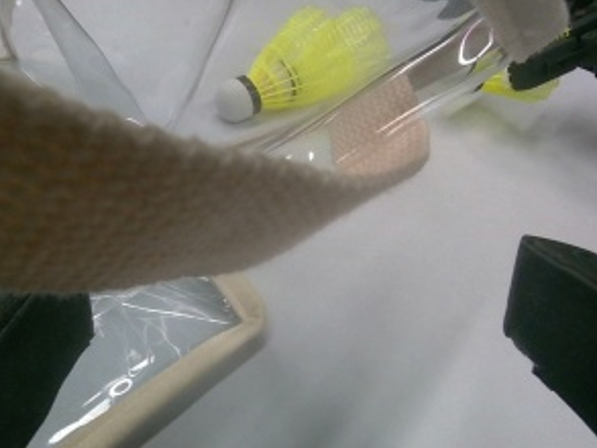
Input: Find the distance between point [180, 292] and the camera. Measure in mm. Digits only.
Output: 170
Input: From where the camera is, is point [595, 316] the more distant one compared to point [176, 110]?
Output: No.
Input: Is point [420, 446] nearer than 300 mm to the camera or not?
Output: Yes.
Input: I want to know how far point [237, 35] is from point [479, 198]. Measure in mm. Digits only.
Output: 230
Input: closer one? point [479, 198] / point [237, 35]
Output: point [479, 198]
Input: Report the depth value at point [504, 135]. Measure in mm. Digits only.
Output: 355
